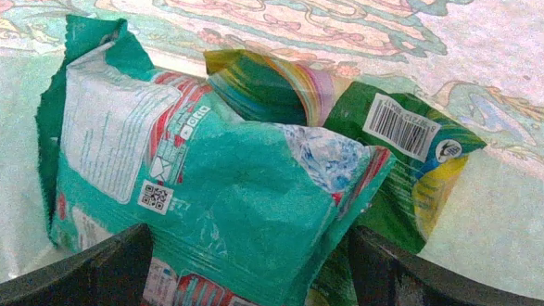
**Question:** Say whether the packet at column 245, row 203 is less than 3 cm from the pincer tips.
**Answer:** yes

